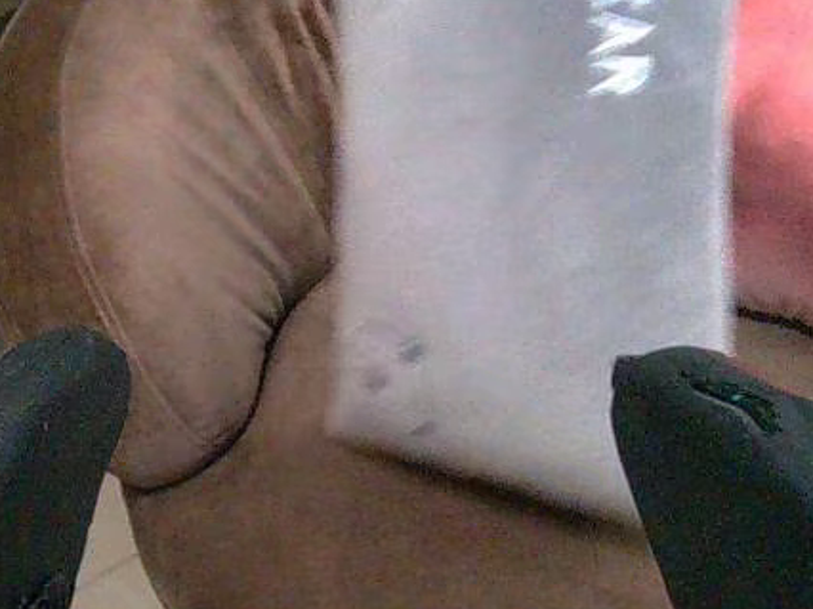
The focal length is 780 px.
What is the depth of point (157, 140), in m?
0.584
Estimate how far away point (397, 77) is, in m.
0.376
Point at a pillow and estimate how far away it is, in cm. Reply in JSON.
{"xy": [541, 176], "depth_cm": 35.0}
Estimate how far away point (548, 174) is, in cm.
34.9
